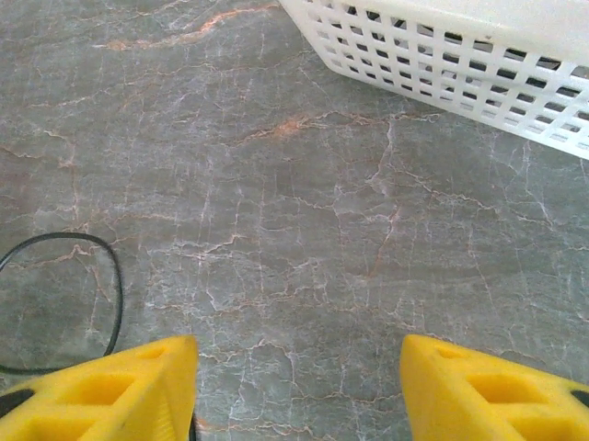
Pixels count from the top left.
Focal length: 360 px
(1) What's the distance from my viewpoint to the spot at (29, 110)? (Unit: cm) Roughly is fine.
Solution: 27 centimeters
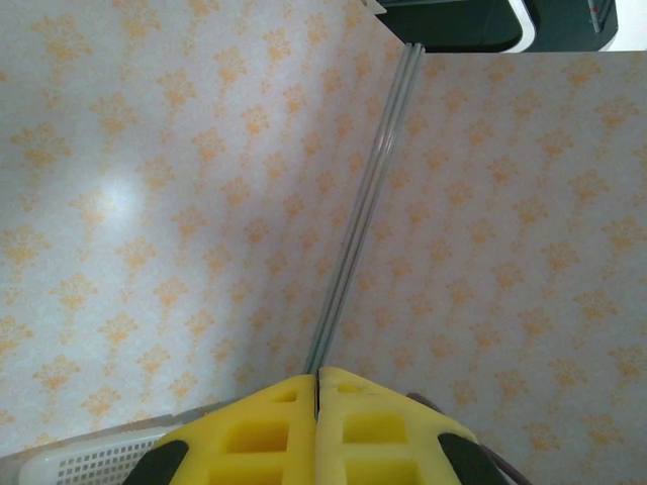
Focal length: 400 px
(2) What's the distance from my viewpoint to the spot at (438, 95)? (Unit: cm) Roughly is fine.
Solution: 84 centimeters
